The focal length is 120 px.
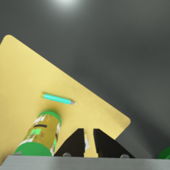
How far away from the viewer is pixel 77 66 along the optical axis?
265 millimetres

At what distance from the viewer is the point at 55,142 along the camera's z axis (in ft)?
0.74

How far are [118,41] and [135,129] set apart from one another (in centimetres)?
21.6

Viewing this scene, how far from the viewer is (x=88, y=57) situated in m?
0.26

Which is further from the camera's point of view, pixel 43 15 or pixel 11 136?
pixel 11 136

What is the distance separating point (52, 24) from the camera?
24.1 cm

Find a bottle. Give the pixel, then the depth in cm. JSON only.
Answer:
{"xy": [41, 136], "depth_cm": 20.4}

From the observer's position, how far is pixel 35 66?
0.851 ft

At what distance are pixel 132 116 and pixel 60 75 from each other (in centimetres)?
19.8

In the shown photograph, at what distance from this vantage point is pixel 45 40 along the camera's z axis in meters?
0.25

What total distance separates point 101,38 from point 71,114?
185 mm

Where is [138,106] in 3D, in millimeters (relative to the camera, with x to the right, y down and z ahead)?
(126, 50, 297)

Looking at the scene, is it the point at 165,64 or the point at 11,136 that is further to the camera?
the point at 11,136

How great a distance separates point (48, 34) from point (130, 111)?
0.26 metres

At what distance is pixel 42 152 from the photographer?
0.18 meters

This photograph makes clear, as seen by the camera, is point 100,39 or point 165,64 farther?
point 165,64

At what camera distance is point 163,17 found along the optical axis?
9.87 inches

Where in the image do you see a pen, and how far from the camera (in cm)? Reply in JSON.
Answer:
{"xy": [57, 99], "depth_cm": 27.1}

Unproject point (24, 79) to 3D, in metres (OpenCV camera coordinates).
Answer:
(-0.138, -0.012, 0.266)
